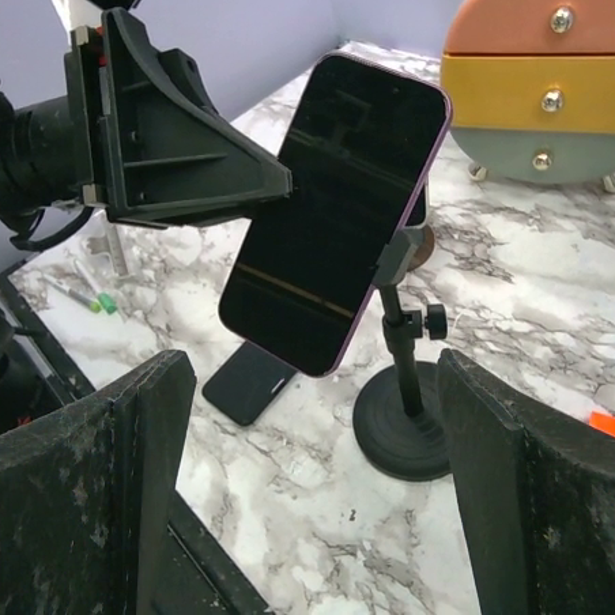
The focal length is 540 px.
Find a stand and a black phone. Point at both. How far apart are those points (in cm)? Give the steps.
Stand: pixel (396, 417), depth: about 46.9 cm
Black phone: pixel (369, 125), depth: about 24.7 cm
Difference across the image: about 19.1 cm
Depth difference = 46.9 - 24.7 = 22.2 cm
Distance = sqrt(difference across the image^2 + depth difference^2) = sqrt(19.1^2 + 22.2^2) = 29.3 cm
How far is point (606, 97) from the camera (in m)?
0.506
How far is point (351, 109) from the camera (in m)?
0.249
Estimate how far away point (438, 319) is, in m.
0.364
